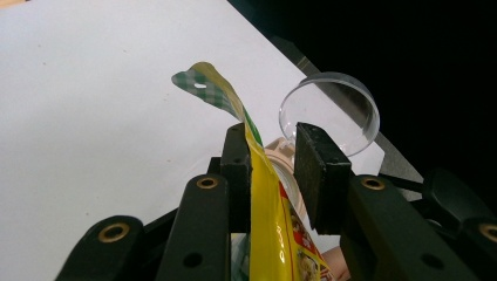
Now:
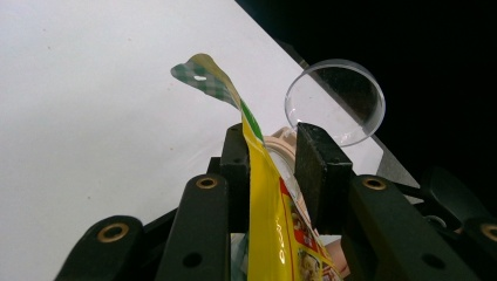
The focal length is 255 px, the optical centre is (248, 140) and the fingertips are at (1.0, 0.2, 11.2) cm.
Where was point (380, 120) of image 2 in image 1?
[376, 130]
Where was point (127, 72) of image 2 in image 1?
[125, 80]
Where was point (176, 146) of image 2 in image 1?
[173, 158]
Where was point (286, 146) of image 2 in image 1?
[282, 158]
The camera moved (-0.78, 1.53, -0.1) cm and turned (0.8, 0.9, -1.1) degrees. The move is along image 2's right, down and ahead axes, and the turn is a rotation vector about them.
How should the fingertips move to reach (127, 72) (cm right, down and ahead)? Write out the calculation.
Same point in image 1: (125, 80)
Lens distortion: small
Corrected for the turn = (125, 80) rotated by (-0.8, -0.9, 1.1) degrees = (122, 81)
Parallax in y = 81 - 72 = 9 px, too small to triangulate
Depth by eye ≈ 29.8 cm
Right of the camera ≈ -14.3 cm
Down from the camera ≈ -8.1 cm
From the fingertips = (right, down, depth) - fingertips = (-14.3, -8.1, 29.8) - (1.0, 0.2, 11.2) = (-15.3, -8.3, 18.6) cm
Between the fingers? no
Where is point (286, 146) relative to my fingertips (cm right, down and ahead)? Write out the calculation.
Same point in image 1: (282, 158)
Lens distortion: small
Corrected for the turn = (282, 158) rotated by (-0.8, -0.9, 1.1) degrees = (278, 162)
Parallax in y = 162 - 146 = 16 px
Pixels from centre = 162 - 140 = 22 px
Depth = (focal length × move down - pixels from centre × move ahead) / parallax = (255 × 1.53 - 22 × (-0.1)) / 16 = (390.15 - (-2.2)) / 16 = 392.35 / 16 = 24.5 cm
Right of the camera = (x - centre x) × depth / focal length = (286 - 248) × 24.5 / 255 = 3.7 cm
Down from the camera = (y - centre y) × depth / focal length = (146 - 140) × 24.5 / 255 = 0.6 cm
From the fingertips = (right, down, depth) - fingertips = (3.7, 0.6, 24.5) - (1.0, 0.2, 11.2) = (2.7, 0.4, 13.3) cm
Between the fingers? no
